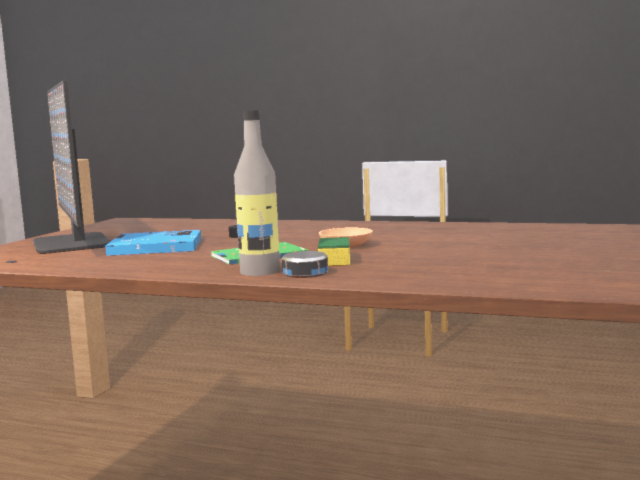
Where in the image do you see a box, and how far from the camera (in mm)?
(154, 242), 1654 mm

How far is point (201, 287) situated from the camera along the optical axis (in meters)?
1.337

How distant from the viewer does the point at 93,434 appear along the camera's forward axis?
104.37 inches

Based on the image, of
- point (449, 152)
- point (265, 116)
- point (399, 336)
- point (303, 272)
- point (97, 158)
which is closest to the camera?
point (303, 272)

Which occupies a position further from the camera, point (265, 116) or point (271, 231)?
point (265, 116)

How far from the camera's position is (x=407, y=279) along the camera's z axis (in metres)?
1.287

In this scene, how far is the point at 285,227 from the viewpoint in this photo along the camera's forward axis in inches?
76.74

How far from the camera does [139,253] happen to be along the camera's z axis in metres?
1.648

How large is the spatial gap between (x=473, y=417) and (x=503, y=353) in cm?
74.0

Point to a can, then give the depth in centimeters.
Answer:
(305, 264), 132.6 centimeters

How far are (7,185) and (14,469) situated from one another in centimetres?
326.0

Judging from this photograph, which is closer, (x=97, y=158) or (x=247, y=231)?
(x=247, y=231)

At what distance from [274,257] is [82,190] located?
5.776ft

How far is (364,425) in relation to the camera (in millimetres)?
2628

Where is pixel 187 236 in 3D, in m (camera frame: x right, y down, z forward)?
(-0.308, -0.008, 1.719)

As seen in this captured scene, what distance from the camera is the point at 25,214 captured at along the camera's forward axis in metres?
5.346

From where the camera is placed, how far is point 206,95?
15.369 ft

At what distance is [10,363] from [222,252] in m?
2.362

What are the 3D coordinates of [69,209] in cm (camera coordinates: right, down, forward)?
(-58.4, -7.1, 172.5)
